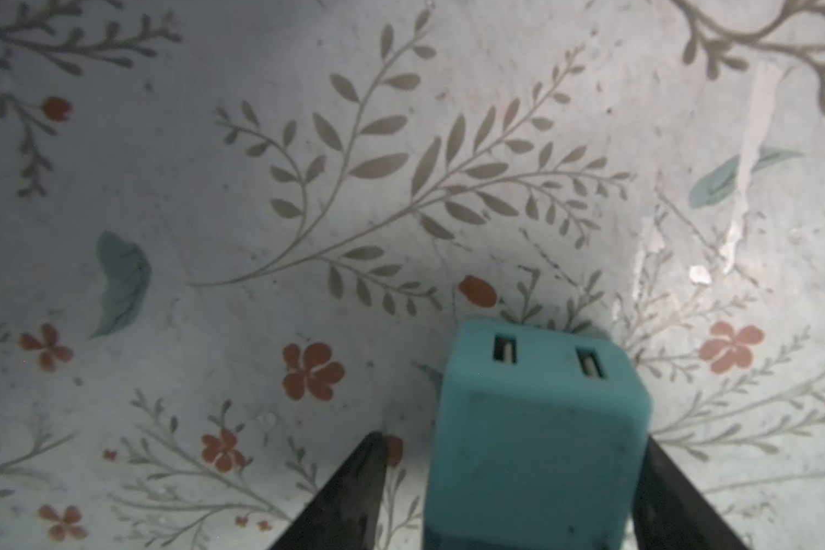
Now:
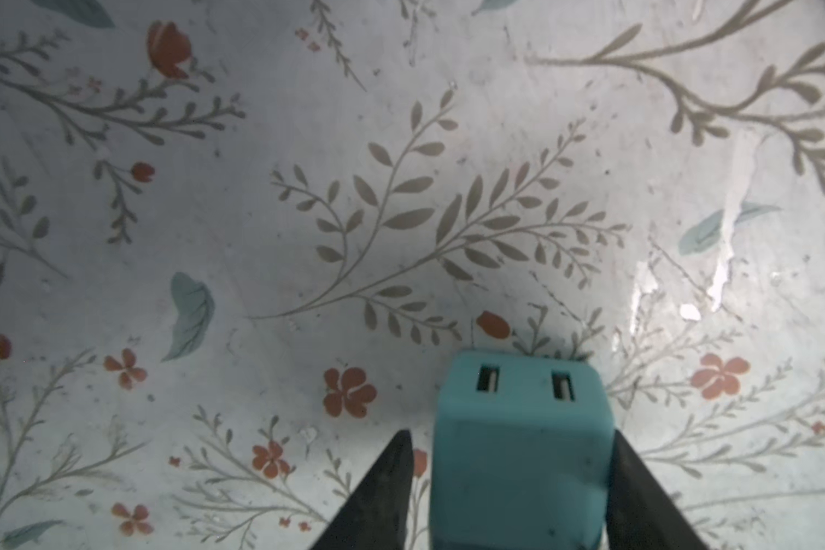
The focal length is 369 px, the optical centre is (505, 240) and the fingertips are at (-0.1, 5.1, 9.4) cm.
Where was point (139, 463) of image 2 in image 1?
[67, 458]
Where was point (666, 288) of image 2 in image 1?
[673, 247]
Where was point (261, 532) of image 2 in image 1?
[214, 533]
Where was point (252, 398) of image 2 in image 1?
[199, 379]
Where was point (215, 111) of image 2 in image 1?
[144, 33]
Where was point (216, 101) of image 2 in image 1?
[144, 20]
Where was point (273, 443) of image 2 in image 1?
[225, 432]
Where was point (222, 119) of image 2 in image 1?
[153, 43]
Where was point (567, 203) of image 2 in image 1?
[563, 148]
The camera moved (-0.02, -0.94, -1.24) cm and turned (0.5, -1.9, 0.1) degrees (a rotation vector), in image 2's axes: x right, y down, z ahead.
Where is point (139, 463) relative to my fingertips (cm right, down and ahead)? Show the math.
Same point in image 1: (67, 458)
Lens distortion: small
Without the rotation = (67, 458) rotated by (-0.5, 1.9, -0.1) degrees = (94, 455)
Shift in x = 94 − 139 = -45 px
Pixels from centre = 94 − 505 = -411 px
Depth = (focal length × move right − pixels from centre × move ahead) ÷ shift = (369 × (-0.02) − (-411) × (-1.24)) ÷ (-45) = (-7.38 − 509.64) ÷ (-45) = -517.02 ÷ (-45) = 11.5 cm
Right of the camera ≈ -11.5 cm
Down from the camera ≈ 6.5 cm
Offset = (right, down, depth) − fingertips = (-11.5, 6.5, 11.5) − (-0.1, 5.1, 9.4) = (-11.4, 1.4, 2.1) cm
Between the fingers? no
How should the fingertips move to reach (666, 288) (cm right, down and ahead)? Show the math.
Same point in image 1: (673, 247)
Lens distortion: small
Without the rotation = (673, 247) rotated by (-0.5, 1.9, -0.1) degrees = (688, 250)
Shift in y = 250 − 288 = -38 px
Pixels from centre = 250 − 240 = 10 px
Depth = (focal length × move down − pixels from centre × move ahead) ÷ shift = (369 × (-0.94) − 10 × (-1.24)) ÷ (-38) = (-346.86 − (-12.4)) ÷ (-38) = -334.46 ÷ (-38) = 8.8 cm
Right of the camera = (x − centre x) × depth ÷ focal length = (666 − 505) × 8.8 ÷ 369 = 3.8 cm
Down from the camera = (y − centre y) × depth ÷ focal length = (288 − 240) × 8.8 ÷ 369 = 1.1 cm
Offset = (right, down, depth) − fingertips = (3.8, 1.1, 8.8) − (-0.1, 5.1, 9.4) = (3.9, -4.0, -0.6) cm
Between the fingers? no
